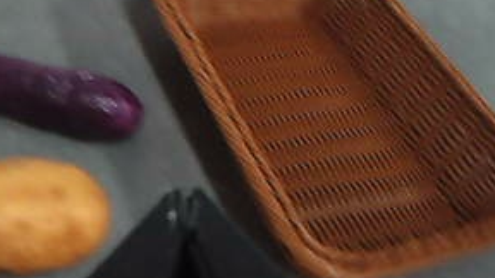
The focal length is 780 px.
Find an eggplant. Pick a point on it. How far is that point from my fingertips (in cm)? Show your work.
Where the fingertips would meet: at (184, 215), depth ≈ 13.3 cm
Eggplant: at (66, 100), depth ≈ 49.8 cm
Ahead = object depth - fingertip depth = 49.8 - 13.3 = 36.5 cm
Right of the fingertips ≈ -7.6 cm
Down from the fingertips ≈ 0.0 cm
Straight-line distance = √(ahead² + right² + down²) = √(36.5² + (-7.6)² + 0.0²) = 37.3 cm
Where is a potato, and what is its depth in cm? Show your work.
Location: (21, 215)
Opposite edges: (22, 158), (22, 271)
Apparent span = 271 - 158 = 113 px
True span ≈ 6.0 cm
Distance from the camera = focal length × true span / apparent span = 780 × 6.0 / 113 = 41.4 cm
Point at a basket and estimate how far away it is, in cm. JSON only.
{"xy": [384, 172], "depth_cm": 54.9}
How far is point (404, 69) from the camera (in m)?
0.59
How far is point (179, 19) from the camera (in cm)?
53.8
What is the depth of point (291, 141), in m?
0.55
